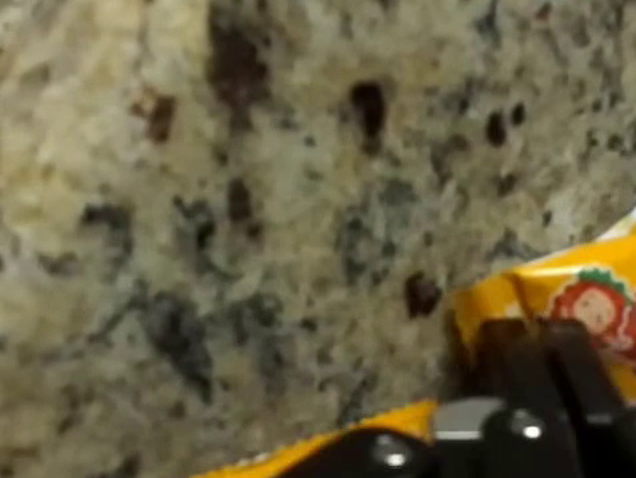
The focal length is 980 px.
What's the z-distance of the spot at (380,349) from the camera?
16.0 cm
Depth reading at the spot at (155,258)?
12.9 cm
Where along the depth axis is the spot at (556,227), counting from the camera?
18.0 cm
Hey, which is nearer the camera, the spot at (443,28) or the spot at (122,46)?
the spot at (122,46)
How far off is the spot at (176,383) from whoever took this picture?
13.7 cm
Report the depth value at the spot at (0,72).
13.4 cm
